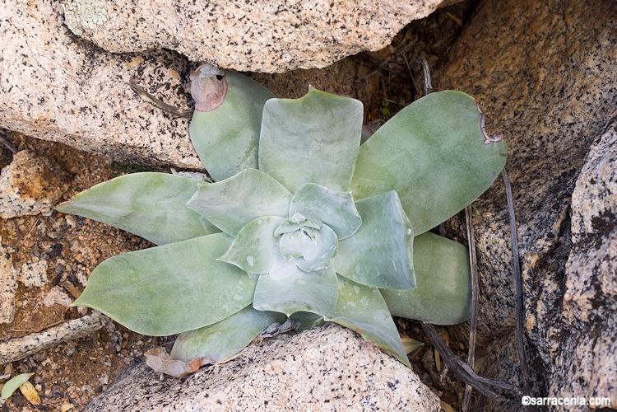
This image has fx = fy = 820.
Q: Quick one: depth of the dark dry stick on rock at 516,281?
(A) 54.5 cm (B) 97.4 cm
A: A
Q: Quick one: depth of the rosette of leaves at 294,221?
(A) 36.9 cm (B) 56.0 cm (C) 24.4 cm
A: B
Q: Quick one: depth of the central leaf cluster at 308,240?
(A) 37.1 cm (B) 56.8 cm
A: B
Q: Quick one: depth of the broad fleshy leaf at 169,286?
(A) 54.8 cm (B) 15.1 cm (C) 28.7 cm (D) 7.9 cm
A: A
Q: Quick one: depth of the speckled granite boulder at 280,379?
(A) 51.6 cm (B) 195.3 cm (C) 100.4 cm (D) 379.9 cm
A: A
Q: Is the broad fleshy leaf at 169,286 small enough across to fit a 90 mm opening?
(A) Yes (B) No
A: A
